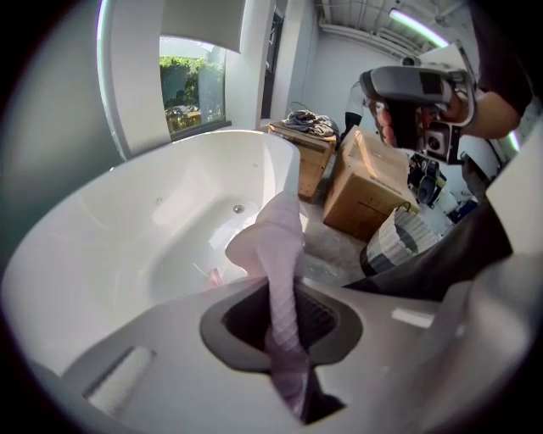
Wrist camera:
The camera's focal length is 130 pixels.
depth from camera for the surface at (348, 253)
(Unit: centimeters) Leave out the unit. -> 77
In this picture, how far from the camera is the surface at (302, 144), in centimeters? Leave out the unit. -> 75
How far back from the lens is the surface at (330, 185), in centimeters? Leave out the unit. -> 103
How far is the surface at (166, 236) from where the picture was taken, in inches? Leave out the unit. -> 20
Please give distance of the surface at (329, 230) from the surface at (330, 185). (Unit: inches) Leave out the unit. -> 16
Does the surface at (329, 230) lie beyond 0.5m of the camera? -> Yes.
